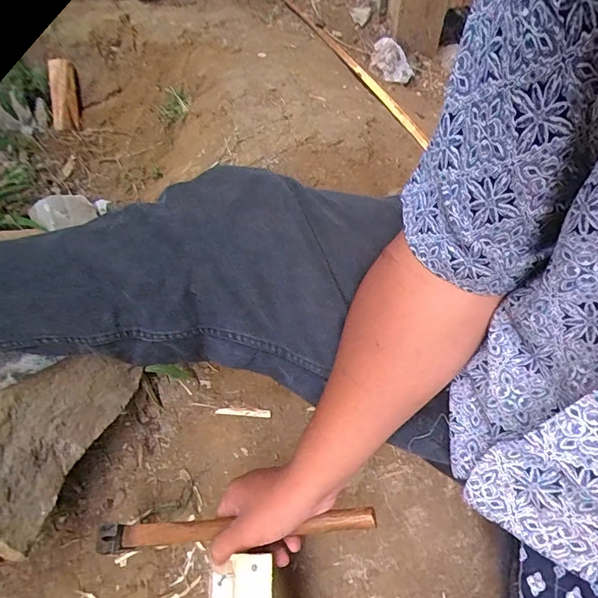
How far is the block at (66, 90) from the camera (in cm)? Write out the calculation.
Edges: (60, 58), (68, 130)
True size ≈ 14.6 cm
Size in the image = √((68 − 60)² + (130 − 58)²) = 72 px
Focal length ≈ 440 px
Depth = focal length × true size / size in the image = 440 × 14.6 / 72 = 89.2 cm
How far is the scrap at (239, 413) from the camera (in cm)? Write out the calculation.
Edges: (216, 410), (271, 414)
True size ≈ 7.6 cm
Size in the image = √((271 − 216)² + (414 − 410)²) = 55 px
Depth = focal length × true size / size in the image = 440 × 7.6 / 55 = 60.8 cm
